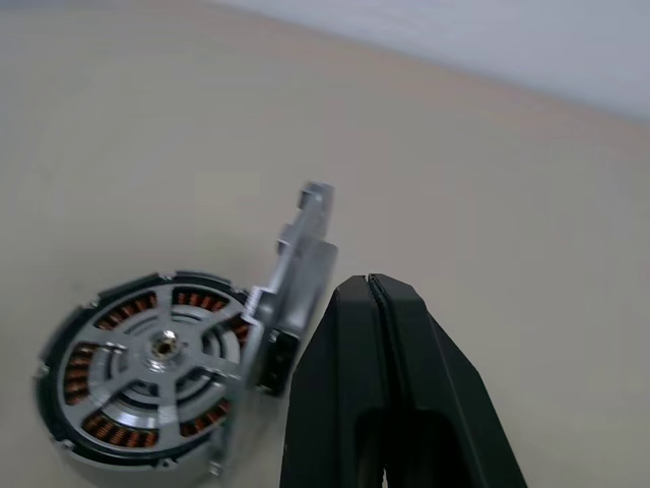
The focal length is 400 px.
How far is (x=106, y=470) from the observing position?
13.1 cm

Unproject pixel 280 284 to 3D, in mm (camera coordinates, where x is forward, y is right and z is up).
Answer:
(121, -12, -12)

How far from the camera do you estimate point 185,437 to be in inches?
5.40

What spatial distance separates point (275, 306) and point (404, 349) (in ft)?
0.20

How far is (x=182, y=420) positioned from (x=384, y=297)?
10.2 cm

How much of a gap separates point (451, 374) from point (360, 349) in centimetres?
1.5

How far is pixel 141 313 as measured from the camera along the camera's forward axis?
0.548 feet

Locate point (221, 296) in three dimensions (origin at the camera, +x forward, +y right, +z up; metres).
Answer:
(0.178, -0.044, -0.023)

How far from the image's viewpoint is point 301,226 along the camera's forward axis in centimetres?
13.0

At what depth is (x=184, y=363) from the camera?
0.497 ft

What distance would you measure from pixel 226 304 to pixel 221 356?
0.03 m

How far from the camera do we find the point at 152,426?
138mm

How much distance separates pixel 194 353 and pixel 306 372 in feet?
0.34

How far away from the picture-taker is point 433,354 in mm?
64

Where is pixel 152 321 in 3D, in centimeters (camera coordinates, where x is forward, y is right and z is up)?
(16.5, -6.9, -3.2)

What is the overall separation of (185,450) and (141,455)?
0.01 metres

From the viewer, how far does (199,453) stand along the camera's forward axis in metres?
0.14

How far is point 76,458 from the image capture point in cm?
13.1
